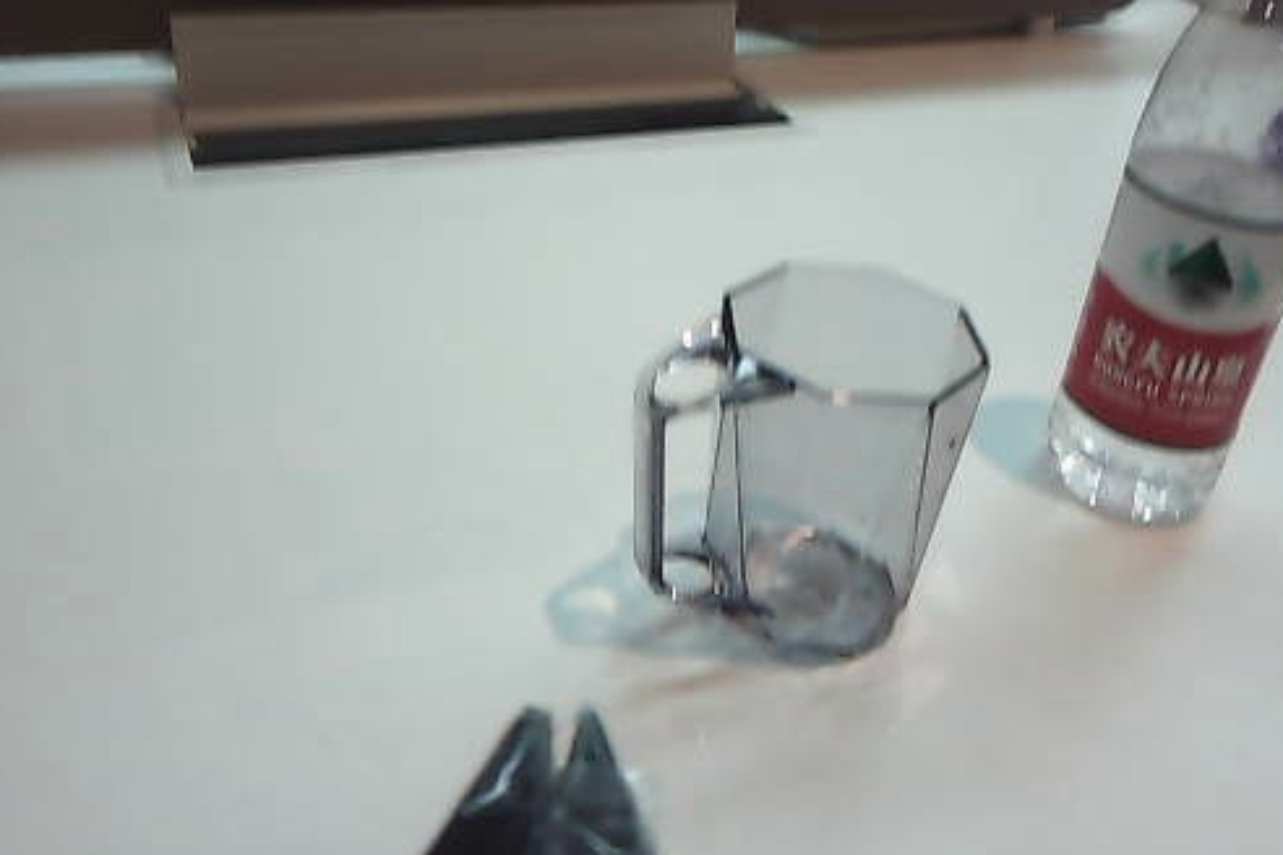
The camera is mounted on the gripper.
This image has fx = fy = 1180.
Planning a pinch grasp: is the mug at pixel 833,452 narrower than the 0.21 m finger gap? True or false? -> True.
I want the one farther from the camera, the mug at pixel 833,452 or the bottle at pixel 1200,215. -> The bottle.
